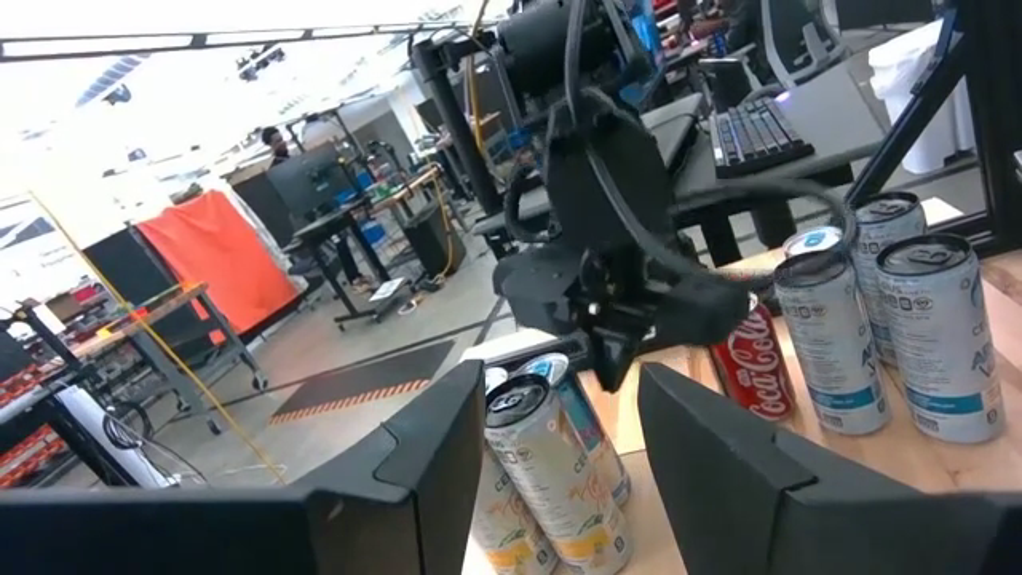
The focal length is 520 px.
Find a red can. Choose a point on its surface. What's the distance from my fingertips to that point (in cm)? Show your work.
Where the fingertips would meet: at (563, 382), depth ≈ 11.0 cm
Red can: at (746, 356), depth ≈ 45.8 cm
Ahead = object depth - fingertip depth = 45.8 - 11.0 = 34.8 cm
Right of the fingertips ≈ 19.5 cm
Down from the fingertips ≈ 3.9 cm
Total distance = √(ahead² + right² + down²) = √(34.8² + 19.5² + 3.9²) = 40.1 cm
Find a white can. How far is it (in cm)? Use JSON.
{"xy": [931, 285], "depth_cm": 33.9}
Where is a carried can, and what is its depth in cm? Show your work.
Location: (534, 441)
Edge pixels: (523, 497), (589, 462)
Apparent span = √((589 - 523)² + (497 - 462)²) = 75 px
Actual span ≈ 5.1 cm
Distance = focal length · actual span / apparent span = 520 · 5.1 / 75 = 35.4 cm
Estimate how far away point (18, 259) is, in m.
4.028
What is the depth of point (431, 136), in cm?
533.8
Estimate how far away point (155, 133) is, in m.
4.782
